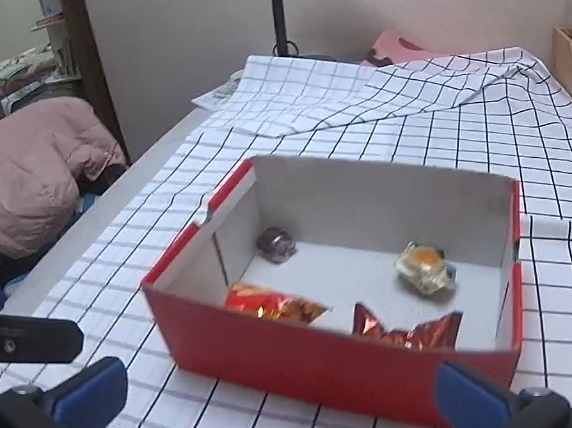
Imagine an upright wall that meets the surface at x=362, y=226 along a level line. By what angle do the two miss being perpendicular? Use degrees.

About 86 deg.

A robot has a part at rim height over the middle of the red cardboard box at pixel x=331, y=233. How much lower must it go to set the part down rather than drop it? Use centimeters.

About 10.3 cm.

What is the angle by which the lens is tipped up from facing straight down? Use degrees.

About 56 deg.

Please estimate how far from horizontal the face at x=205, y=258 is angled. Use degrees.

About 89 deg.

